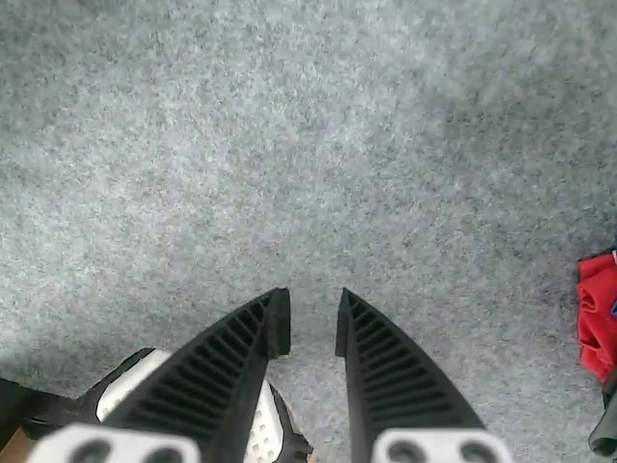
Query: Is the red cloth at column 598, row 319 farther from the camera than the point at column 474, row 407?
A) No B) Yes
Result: A
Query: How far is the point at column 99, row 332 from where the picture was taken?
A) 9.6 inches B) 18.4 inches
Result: A
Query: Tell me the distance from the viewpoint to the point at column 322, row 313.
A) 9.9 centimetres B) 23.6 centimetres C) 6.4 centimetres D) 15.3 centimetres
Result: B
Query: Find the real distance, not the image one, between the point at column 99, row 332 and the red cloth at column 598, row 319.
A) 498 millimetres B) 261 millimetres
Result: B
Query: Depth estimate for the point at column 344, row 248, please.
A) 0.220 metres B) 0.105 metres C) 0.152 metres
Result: A
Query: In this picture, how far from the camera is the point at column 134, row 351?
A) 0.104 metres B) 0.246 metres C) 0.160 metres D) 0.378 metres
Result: B
